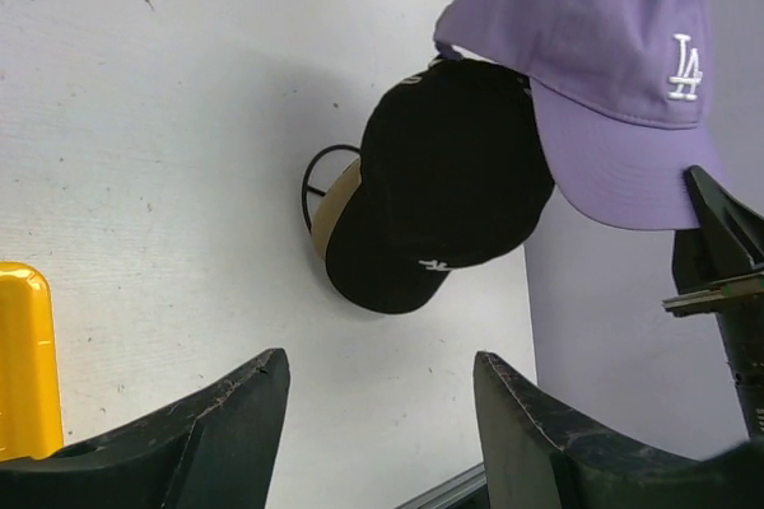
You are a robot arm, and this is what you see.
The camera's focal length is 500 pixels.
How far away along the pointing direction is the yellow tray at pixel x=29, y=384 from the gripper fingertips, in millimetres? about 76 millimeters
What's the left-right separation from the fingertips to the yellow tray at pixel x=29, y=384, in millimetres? 228 millimeters left
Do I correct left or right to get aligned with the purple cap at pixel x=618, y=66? right
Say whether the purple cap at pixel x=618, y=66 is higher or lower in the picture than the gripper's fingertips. higher
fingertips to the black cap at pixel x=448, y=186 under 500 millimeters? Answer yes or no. yes
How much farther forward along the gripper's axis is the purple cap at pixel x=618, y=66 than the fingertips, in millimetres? about 240 millimeters
